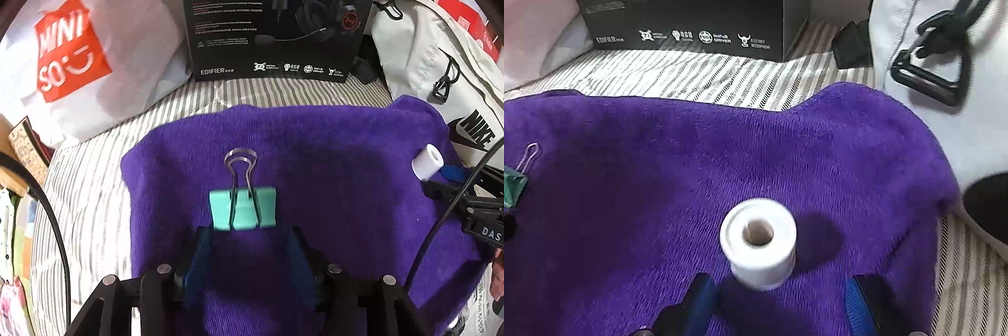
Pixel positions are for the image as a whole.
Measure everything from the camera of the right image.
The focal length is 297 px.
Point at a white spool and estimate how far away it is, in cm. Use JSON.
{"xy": [757, 243], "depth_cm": 11.7}
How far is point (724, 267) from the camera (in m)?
0.134
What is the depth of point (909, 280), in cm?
10.4
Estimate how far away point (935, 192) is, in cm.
10.8
